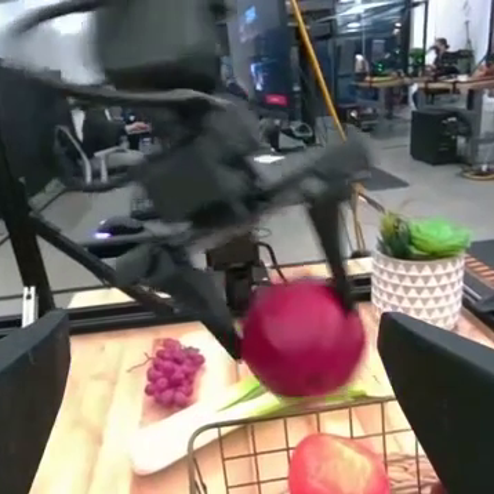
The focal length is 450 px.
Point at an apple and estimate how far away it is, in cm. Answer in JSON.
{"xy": [336, 469], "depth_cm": 32.4}
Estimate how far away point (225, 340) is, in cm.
30.8
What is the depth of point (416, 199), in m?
3.731
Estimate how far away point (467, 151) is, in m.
4.374
